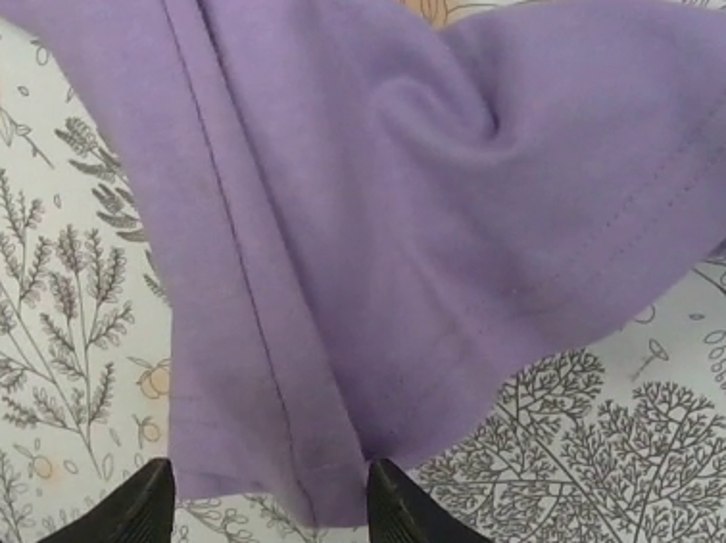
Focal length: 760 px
### In the camera image, which side of the floral table covering seen at (690, 467) is the hand on: right or left?
Left.

### Does the lavender cloth seen at (396, 210) lie to the right of the claw here?
Yes.

### To get the floral table covering seen at (690, 467) onto the lavender cloth seen at (396, 210), is the required image direction down or up?
Up.

